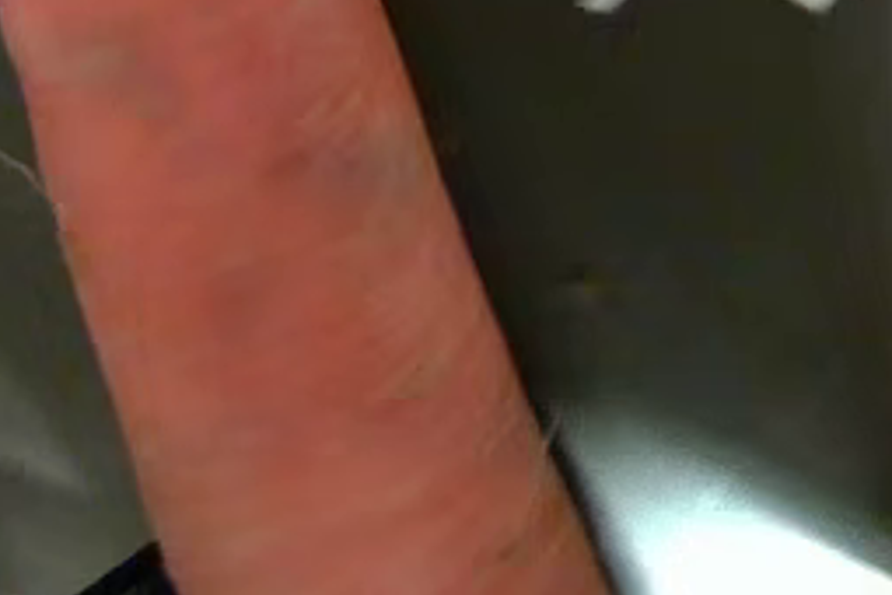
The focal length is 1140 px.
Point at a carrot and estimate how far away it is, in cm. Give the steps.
Pixel: (379, 554)
Endpoints: (71, 265), (421, 134)
Apparent size = √((421 - 71)² + (265 - 134)²) = 374 px
True size ≈ 2.3 cm
Distance from the camera = focal length × true size / apparent size = 1140 × 2.3 / 374 = 7.0 cm
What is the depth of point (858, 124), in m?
0.08
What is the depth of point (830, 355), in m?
0.09
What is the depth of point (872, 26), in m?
0.08
